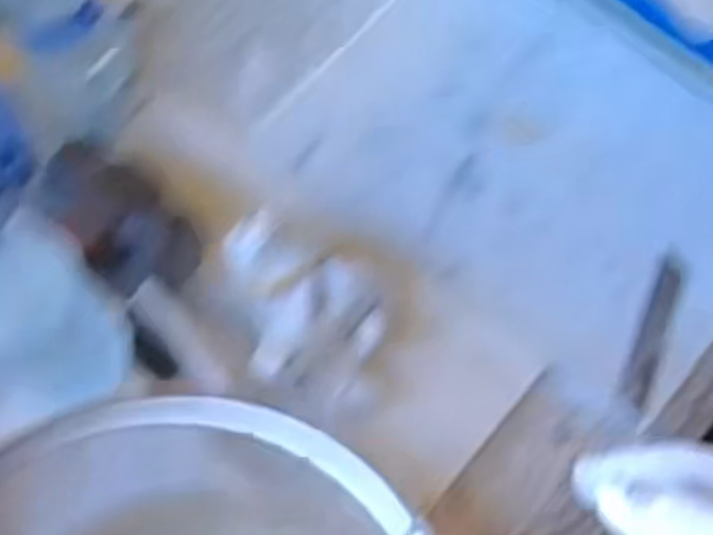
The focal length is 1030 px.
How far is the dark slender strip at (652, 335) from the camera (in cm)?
59.1
